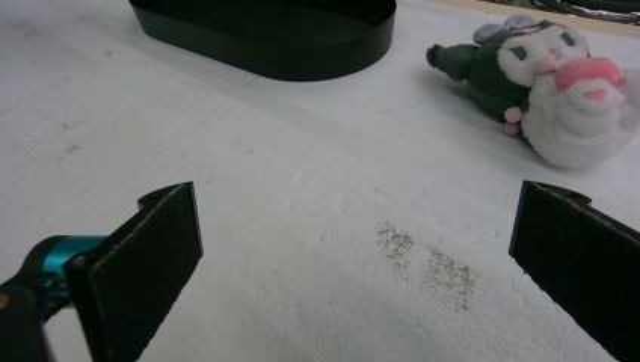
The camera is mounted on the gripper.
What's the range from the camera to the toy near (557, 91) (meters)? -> Around 0.17 m.
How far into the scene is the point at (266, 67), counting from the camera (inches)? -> Around 10 in.
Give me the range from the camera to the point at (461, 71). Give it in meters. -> Around 0.22 m.
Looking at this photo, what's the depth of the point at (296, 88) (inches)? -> Around 10 in.
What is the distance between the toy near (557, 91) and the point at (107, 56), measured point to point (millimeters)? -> Around 366 mm.
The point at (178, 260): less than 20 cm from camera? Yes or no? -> Yes.
